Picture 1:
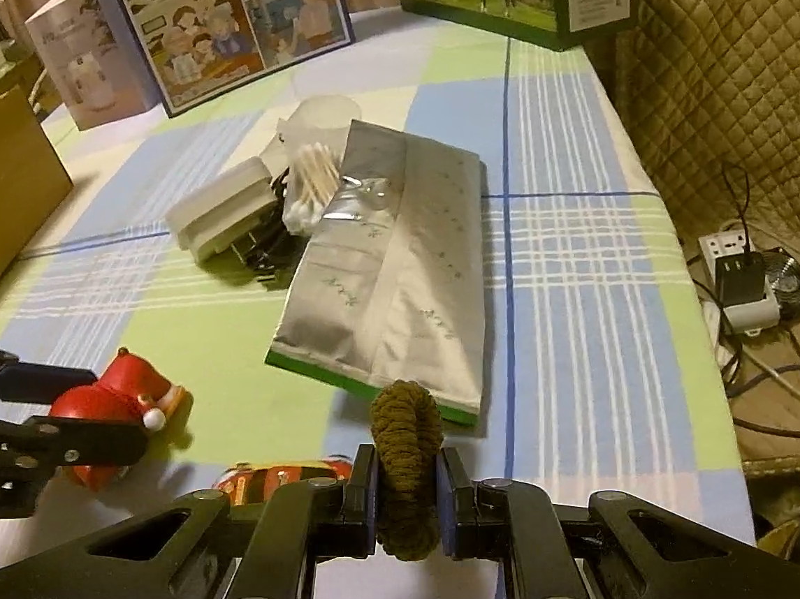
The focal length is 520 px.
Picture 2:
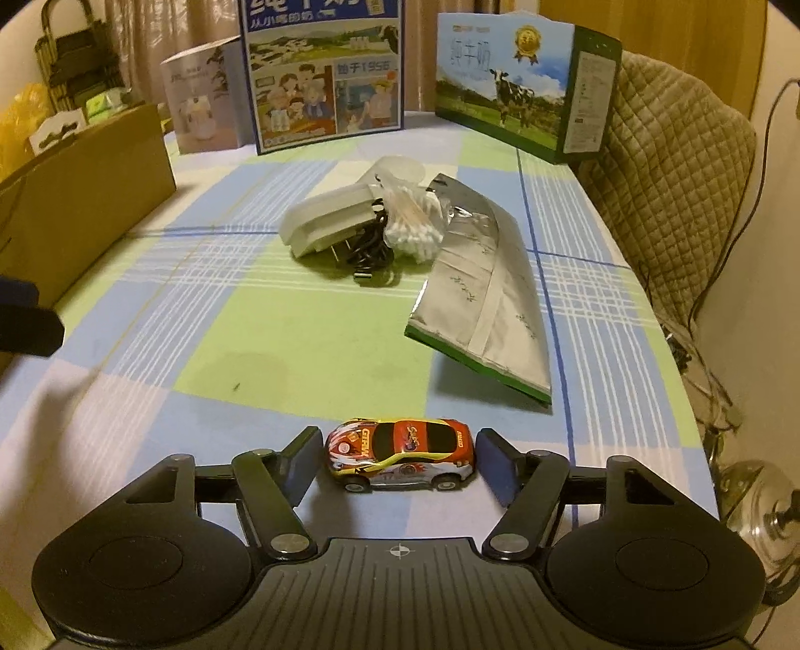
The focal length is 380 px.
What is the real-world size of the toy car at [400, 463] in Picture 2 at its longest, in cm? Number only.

5.5

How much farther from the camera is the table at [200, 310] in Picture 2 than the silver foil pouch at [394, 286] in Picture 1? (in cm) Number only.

3.5

